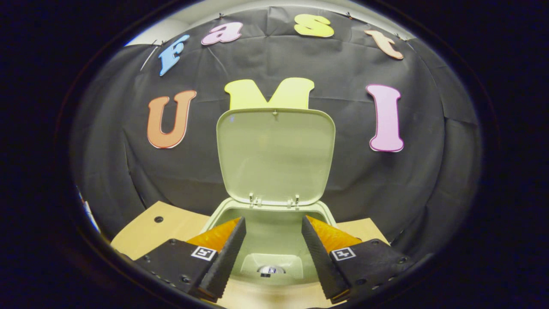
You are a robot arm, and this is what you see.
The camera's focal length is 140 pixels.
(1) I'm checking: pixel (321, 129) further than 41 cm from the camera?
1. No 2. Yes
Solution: 1
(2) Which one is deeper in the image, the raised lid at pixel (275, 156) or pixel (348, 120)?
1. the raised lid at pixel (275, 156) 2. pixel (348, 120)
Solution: 2
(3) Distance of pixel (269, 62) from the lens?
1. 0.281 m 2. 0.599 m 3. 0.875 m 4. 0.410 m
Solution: 4
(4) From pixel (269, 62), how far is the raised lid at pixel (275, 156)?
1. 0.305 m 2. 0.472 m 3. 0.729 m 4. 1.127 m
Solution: 2
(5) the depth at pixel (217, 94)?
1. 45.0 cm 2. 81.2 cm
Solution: 1
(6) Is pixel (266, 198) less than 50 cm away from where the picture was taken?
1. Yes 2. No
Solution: 1
